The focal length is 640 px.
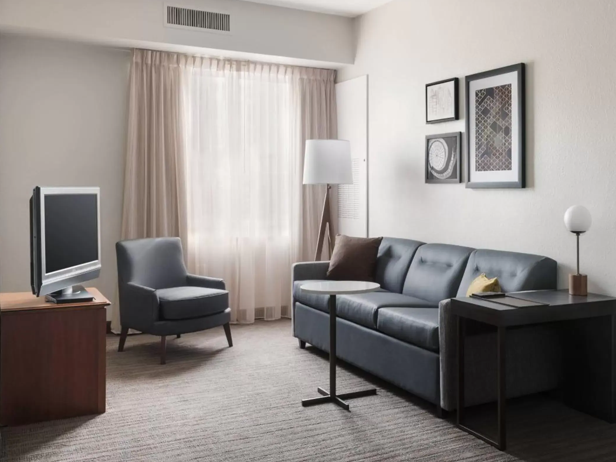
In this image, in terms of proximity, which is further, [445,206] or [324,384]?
[445,206]

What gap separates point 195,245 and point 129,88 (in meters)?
1.49

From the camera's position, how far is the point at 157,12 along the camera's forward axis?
5.37 metres

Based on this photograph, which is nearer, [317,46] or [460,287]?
[460,287]

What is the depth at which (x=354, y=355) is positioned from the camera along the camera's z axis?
166 inches

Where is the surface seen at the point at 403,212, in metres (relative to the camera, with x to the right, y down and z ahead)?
(0.81, -0.16, 5.39)

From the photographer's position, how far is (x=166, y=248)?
5313 millimetres

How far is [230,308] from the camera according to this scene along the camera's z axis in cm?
610

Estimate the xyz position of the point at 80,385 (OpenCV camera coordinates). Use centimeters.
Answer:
(-123, 84, 358)

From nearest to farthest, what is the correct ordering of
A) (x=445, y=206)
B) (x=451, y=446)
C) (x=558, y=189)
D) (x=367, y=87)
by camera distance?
1. (x=451, y=446)
2. (x=558, y=189)
3. (x=445, y=206)
4. (x=367, y=87)

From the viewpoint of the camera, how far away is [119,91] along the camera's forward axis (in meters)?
5.74

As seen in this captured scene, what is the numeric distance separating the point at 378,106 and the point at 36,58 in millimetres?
2874

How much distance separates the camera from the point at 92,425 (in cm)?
346

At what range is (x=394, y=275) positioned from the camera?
4830 mm

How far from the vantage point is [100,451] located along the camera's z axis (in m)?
3.10

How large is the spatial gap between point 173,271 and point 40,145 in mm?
1527

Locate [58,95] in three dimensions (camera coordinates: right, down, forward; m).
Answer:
(-2.07, -1.13, 5.52)

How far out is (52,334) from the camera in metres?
3.50

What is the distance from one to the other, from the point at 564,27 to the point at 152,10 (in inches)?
129

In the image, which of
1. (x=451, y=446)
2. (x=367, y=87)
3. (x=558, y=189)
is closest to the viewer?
(x=451, y=446)

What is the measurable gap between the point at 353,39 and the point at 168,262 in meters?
2.72

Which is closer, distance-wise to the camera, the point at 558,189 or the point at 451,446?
the point at 451,446

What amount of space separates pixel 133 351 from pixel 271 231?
1789mm
